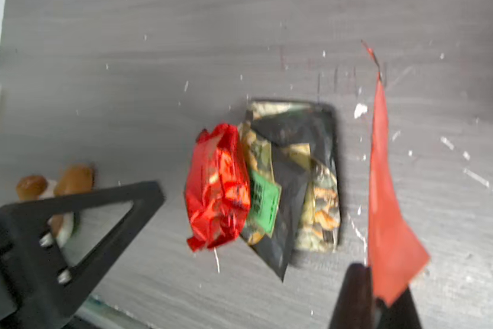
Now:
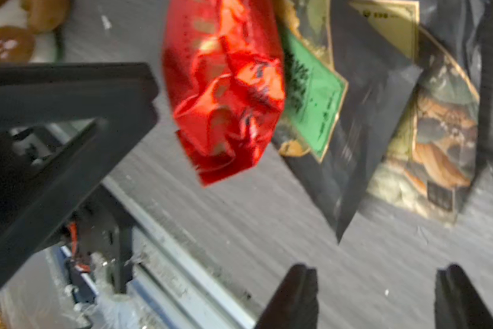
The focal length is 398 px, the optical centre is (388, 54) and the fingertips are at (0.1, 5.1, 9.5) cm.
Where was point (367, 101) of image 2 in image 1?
[289, 193]
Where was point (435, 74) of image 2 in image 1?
[318, 175]
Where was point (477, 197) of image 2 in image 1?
[345, 233]
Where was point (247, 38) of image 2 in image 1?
[232, 173]
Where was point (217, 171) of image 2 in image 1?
[215, 243]
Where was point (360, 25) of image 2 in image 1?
[285, 158]
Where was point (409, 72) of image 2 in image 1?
[305, 174]
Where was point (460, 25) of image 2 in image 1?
[325, 152]
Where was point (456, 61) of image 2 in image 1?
[326, 167]
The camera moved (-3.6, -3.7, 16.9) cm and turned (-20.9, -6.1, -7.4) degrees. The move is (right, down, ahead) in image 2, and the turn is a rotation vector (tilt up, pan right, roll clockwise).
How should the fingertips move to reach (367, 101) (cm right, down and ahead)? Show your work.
Match in image 1: (289, 193)
Lens distortion: small, but non-square pixels can throw off triangulation
Depth by eye ≈ 12.6 cm
Right of the camera = (x - centre x) × depth / focal length = (367 - 388) × 12.6 / 398 = -0.7 cm
Down from the camera = (y - centre y) × depth / focal length = (101 - 54) × 12.6 / 398 = 1.5 cm
From the fingertips = (right, down, depth) - fingertips = (-0.7, 1.5, 12.6) - (0.1, 5.1, 9.5) = (-0.8, -3.6, 3.1) cm
Between the fingers? no
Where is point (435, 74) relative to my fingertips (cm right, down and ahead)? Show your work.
Match in image 1: (318, 175)
Lens distortion: small
Without the rotation = (318, 175) rotated by (20.9, 6.1, 7.4) degrees = (358, 19)
Disparity in x = 358 - 435 = -77 px
Pixels from centre = 358 - 388 = -30 px
Depth = (focal length × move right - pixels from centre × move ahead) / disparity = (398 × (-3.6) - (-30) × 16.9) / (-77) = (-1432.8 - (-507)) / (-77) = -925.8 / (-77) = 12.0 cm
Right of the camera = (x - centre x) × depth / focal length = (435 - 388) × 12.0 / 398 = 1.4 cm
Down from the camera = (y - centre y) × depth / focal length = (74 - 54) × 12.0 / 398 = 0.6 cm
From the fingertips = (right, down, depth) - fingertips = (1.4, 0.6, 12.0) - (0.1, 5.1, 9.5) = (1.3, -4.5, 2.5) cm
Between the fingers? no
